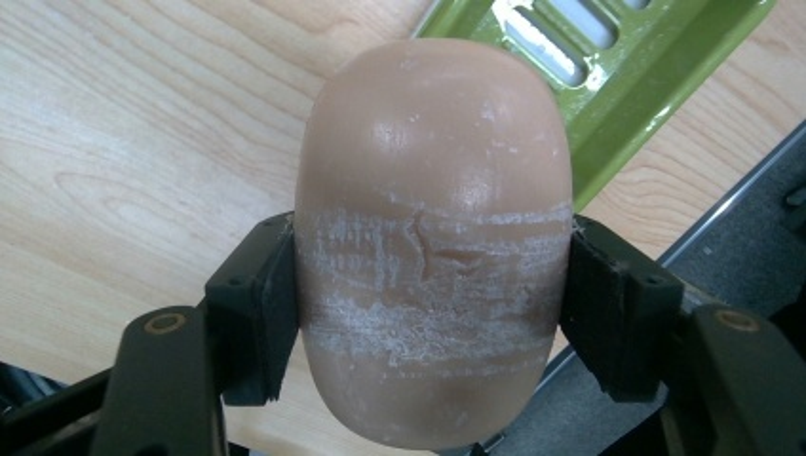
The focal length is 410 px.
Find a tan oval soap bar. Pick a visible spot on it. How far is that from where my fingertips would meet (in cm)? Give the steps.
Where the fingertips would meet: at (435, 251), depth: about 11.2 cm
Tan oval soap bar: at (432, 217), depth: about 6.3 cm
Forward = object depth - fingertip depth = 6.3 - 11.2 = -4.9 cm
Right of the fingertips: about -0.4 cm
Down from the fingertips: about -0.8 cm
Straight-line distance = sqrt(forward^2 + right^2 + down^2) = sqrt((-4.9)^2 + (-0.4)^2 + (-0.8)^2) = 5.0 cm
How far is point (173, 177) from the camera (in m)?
0.188
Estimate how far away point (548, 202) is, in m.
0.067
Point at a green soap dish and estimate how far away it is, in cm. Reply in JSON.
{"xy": [626, 54], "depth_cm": 16.0}
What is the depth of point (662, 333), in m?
0.066
